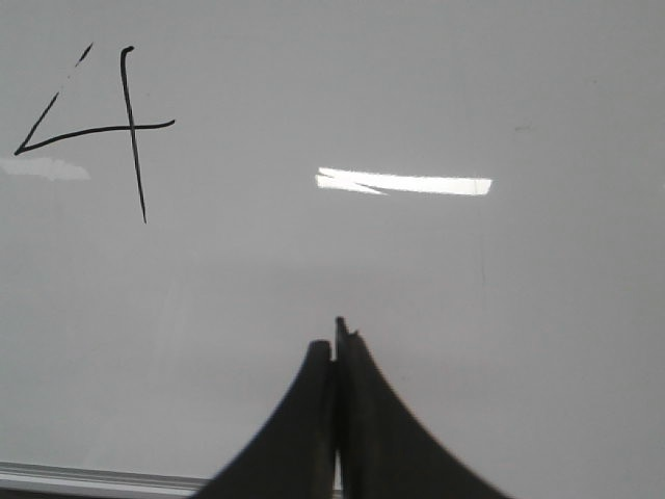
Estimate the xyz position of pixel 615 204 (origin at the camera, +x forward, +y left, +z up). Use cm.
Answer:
(30.8, -16.7, 2.1)

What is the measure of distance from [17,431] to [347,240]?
24.9 cm

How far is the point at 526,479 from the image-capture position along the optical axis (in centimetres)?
30.1

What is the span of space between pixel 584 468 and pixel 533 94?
0.224m

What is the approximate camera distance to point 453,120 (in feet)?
1.039

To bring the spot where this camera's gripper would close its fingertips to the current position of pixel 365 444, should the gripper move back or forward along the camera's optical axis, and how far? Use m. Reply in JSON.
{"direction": "back", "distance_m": 0.043}

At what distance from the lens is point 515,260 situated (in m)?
0.308

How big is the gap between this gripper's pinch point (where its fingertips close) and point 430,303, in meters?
0.201

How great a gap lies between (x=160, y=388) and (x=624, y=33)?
36.3cm

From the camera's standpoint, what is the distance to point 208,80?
12.96 inches

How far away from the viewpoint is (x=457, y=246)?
0.311 m

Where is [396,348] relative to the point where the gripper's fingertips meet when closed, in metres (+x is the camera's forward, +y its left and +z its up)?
(0.192, -0.036, -0.035)

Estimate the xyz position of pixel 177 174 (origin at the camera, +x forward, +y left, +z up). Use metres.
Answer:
(0.328, 0.103, 0.042)

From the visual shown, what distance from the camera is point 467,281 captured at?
1.015ft

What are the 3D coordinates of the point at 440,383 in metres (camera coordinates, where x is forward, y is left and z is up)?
(0.306, -0.062, -0.087)

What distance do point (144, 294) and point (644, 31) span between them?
1.154 ft

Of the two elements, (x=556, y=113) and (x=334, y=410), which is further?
(x=556, y=113)

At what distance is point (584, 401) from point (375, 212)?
16.6 cm

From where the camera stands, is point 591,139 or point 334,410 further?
point 591,139

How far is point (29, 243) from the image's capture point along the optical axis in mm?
334

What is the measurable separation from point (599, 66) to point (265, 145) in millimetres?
212

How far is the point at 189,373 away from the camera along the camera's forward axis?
321 mm

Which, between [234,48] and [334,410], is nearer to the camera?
[334,410]

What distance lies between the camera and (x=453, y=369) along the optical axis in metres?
0.307

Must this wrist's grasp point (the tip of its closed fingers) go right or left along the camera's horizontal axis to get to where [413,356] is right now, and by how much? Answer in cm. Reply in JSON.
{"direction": "right", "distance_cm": 4.6}
